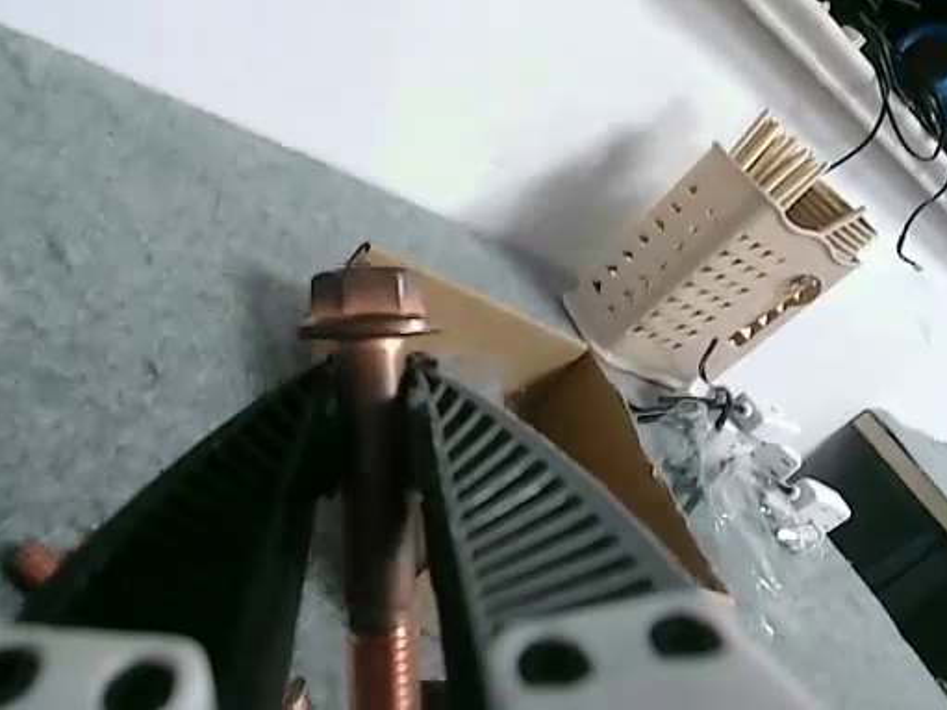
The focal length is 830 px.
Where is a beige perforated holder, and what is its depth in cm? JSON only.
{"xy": [719, 266], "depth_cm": 56.2}
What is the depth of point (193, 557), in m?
0.09
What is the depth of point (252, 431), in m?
0.11
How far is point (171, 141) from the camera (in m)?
0.42
